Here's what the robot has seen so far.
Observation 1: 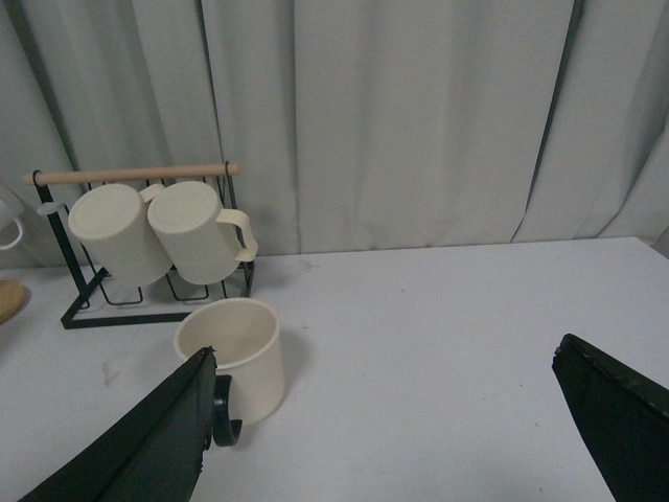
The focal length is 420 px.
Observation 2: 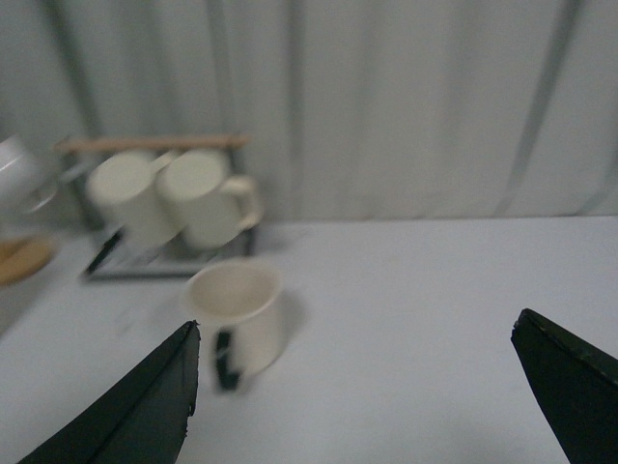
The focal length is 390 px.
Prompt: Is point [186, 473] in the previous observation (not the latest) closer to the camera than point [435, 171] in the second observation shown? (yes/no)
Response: Yes

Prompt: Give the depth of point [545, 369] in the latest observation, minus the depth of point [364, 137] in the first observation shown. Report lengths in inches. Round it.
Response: -18in

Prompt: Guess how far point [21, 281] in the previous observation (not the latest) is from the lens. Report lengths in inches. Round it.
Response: 24in

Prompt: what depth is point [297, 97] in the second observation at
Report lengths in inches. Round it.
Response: 20in

